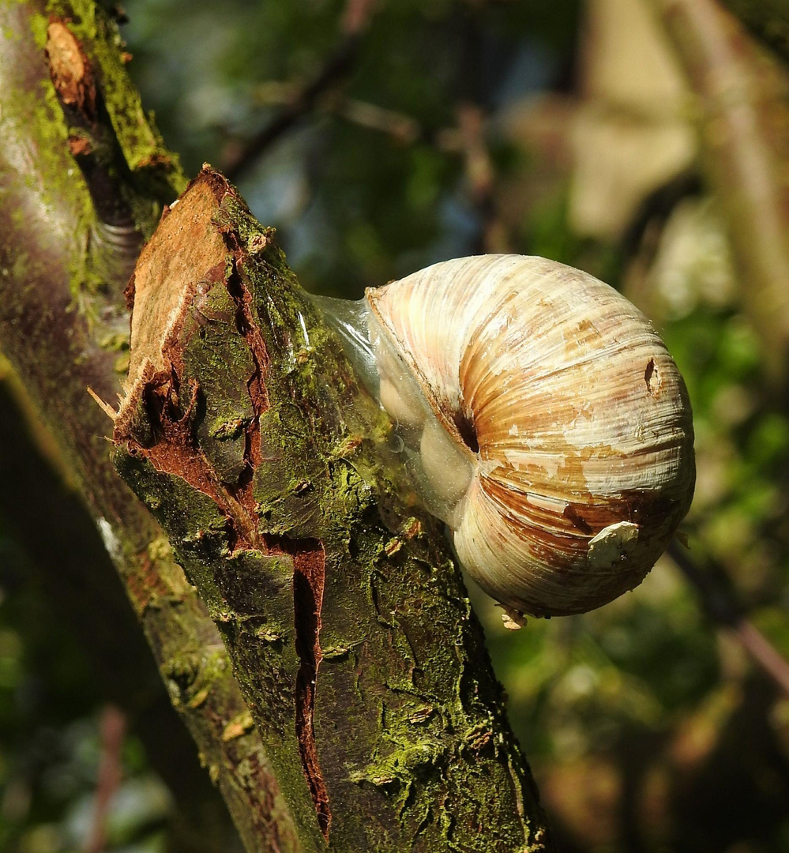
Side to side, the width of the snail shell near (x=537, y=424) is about 4 cm.
